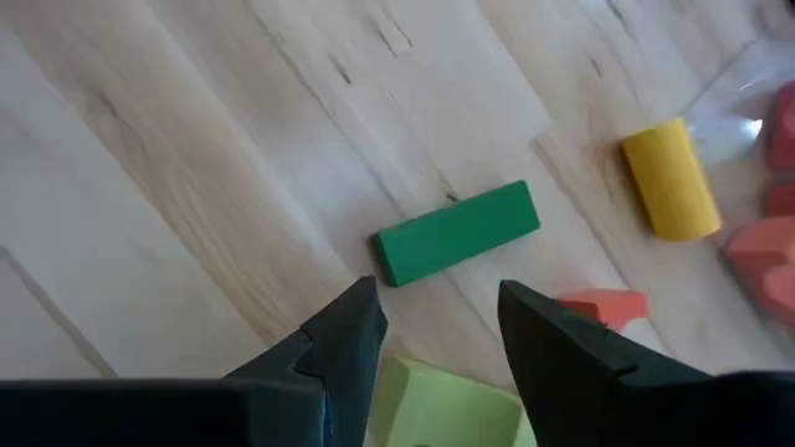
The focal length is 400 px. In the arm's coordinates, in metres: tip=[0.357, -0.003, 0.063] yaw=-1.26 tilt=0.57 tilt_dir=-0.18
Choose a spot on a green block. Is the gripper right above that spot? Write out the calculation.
Green block: at (456, 231)
Spot straight below the gripper: (393, 290)
Error right in the picture ≈ 0.028 m
Error up in the picture ≈ 0.025 m
Picture right, in the arm's axes = (cos(yaw), sin(yaw)) = (cos(-1.26), sin(-1.26)) = (0.306, -0.952)
Picture up, in the arm's axes = (-sin(yaw), cos(yaw)) = (0.952, 0.306)
Move = error right × picture right + error up × picture up = 0.028 × (0.306, -0.952) + 0.025 × (0.952, 0.306) = (0.032, -0.019) m
Target = tip + move = (0.357, -0.003) + (0.032, -0.019) = (0.389, -0.022) m
Distance to move = √(0.032² + (-0.019)²) = 0.037 m
Lined up (within 0.02 m)? 0.037 ≥ 0.02, so no
